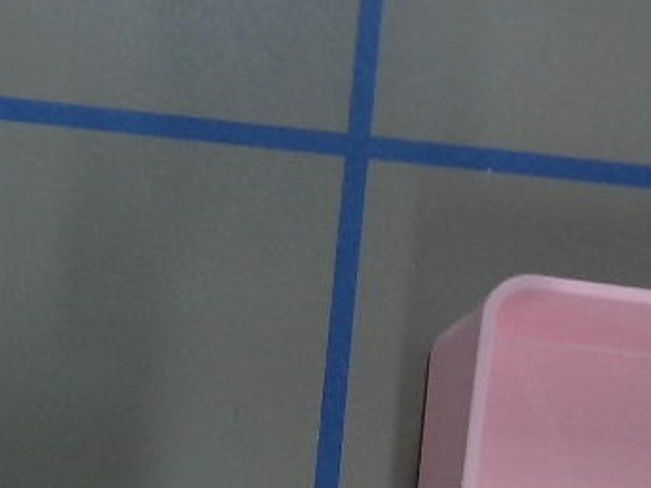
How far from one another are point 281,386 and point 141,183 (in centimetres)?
10.5

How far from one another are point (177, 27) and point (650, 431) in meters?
0.263

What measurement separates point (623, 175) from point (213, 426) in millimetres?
206

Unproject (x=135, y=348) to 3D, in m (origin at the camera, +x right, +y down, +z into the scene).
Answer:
(-0.080, 0.044, 0.361)

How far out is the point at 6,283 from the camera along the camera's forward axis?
0.358 meters

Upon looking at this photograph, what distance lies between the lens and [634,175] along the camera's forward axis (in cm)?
39.7

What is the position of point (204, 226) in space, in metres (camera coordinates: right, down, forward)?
(-0.052, -0.007, 0.372)

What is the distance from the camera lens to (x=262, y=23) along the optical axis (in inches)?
15.24

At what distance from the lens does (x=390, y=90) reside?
39.0 cm

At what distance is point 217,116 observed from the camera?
1.243 ft

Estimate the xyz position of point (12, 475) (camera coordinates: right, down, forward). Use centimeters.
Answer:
(-12.9, 9.6, 34.8)

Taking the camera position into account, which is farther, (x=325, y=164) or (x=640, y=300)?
(x=325, y=164)

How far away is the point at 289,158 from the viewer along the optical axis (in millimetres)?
380

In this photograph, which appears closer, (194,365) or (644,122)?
(194,365)

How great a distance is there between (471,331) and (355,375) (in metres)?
0.090

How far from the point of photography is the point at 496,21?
40.0 cm

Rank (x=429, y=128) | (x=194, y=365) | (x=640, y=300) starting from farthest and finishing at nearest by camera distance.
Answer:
(x=429, y=128) > (x=194, y=365) > (x=640, y=300)

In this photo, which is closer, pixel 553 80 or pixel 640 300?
pixel 640 300

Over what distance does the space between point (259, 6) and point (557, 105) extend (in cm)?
13.6

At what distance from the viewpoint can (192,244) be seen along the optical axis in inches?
14.57

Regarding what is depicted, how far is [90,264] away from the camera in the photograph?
36.4 centimetres

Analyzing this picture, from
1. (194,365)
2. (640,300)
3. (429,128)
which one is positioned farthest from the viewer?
(429,128)

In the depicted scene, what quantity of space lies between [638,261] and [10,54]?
28.4 cm
